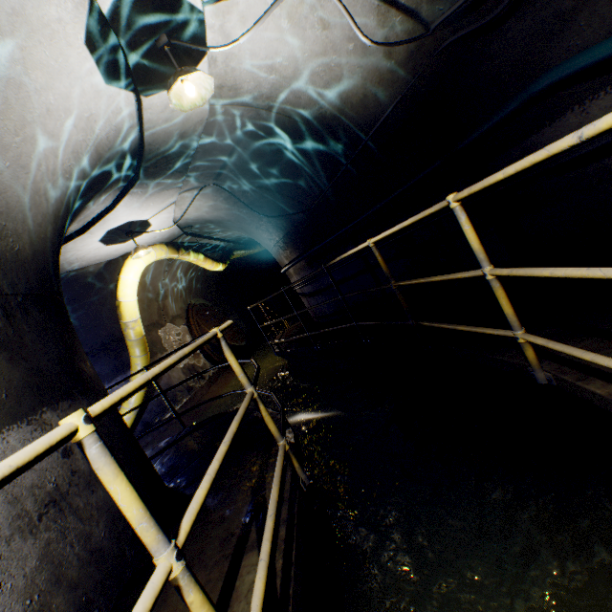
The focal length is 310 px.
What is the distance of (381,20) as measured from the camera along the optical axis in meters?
2.82

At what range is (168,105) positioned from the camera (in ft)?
11.7

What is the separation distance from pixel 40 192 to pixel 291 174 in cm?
368

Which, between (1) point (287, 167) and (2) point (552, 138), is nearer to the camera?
(2) point (552, 138)

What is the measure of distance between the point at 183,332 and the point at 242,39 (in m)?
9.52

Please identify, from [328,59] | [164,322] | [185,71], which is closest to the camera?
[185,71]

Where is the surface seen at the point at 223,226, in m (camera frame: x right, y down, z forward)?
(-2.18, -2.11, 8.07)

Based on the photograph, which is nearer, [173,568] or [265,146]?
[173,568]

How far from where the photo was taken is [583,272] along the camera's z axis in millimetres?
1225

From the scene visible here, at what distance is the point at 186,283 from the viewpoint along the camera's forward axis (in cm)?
1165

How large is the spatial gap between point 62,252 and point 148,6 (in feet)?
15.2

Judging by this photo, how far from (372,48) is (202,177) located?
12.0ft

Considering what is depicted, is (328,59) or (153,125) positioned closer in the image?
(328,59)

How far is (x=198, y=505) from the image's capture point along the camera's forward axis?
114 cm

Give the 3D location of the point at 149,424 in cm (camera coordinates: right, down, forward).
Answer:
(-416, 314, 815)

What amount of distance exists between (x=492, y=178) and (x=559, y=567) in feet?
7.49

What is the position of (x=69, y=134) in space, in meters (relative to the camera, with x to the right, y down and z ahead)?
(-2.23, -1.61, 2.88)

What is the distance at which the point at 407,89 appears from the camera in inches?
128

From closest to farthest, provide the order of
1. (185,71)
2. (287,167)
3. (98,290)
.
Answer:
(185,71)
(287,167)
(98,290)

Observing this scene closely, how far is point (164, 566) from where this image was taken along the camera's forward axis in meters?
0.90

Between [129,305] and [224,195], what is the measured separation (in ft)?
10.8

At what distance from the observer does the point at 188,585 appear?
0.93 m

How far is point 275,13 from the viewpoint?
2982 millimetres
